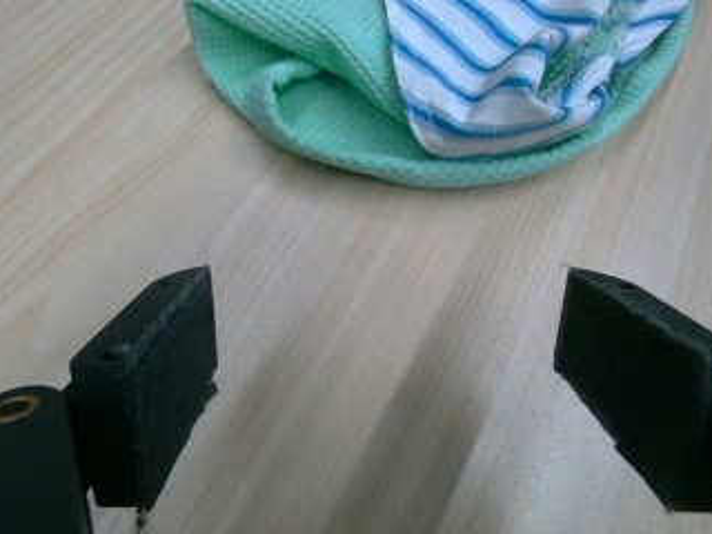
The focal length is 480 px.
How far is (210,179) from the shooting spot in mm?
146

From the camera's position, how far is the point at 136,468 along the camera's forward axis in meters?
0.07

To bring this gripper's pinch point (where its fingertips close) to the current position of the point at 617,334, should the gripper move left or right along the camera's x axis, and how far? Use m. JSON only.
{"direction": "right", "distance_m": 0.036}

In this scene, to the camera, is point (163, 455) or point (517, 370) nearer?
point (163, 455)

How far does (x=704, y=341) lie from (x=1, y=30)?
0.22 metres

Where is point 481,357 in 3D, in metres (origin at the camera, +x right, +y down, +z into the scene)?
(0.034, 0.024, 0.131)

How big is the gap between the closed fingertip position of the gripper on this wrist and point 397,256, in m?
0.03

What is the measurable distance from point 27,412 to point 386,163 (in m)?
0.11

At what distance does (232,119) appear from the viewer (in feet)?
0.51

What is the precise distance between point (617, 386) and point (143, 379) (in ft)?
0.24

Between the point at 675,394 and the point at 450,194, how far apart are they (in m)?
0.09

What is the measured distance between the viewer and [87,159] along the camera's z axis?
0.15 meters

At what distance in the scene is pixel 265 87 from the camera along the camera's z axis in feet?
0.47

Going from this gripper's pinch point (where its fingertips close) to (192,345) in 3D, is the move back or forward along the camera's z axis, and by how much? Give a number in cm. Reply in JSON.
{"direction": "back", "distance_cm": 3.1}

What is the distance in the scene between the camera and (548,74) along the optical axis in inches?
5.89

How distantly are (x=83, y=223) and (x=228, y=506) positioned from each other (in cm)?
8.8

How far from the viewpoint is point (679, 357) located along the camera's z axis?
6.9cm

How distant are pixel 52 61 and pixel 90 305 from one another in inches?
3.63

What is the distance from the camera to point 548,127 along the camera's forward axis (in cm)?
14.2

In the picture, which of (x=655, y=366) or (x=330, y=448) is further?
(x=330, y=448)

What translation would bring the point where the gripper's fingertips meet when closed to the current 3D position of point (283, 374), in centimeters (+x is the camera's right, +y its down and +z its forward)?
(-2.6, 2.0, 1.1)

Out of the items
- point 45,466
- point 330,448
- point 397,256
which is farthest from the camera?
point 397,256

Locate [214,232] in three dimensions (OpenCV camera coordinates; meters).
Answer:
(-0.041, -0.010, 0.139)

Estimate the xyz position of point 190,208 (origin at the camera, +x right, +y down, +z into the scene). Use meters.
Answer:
(-0.049, -0.018, 0.142)

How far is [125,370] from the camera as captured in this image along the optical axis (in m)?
0.06

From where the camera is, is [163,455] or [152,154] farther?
[152,154]

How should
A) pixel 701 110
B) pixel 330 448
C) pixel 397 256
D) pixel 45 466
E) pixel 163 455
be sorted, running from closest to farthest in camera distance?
1. pixel 45 466
2. pixel 163 455
3. pixel 330 448
4. pixel 397 256
5. pixel 701 110
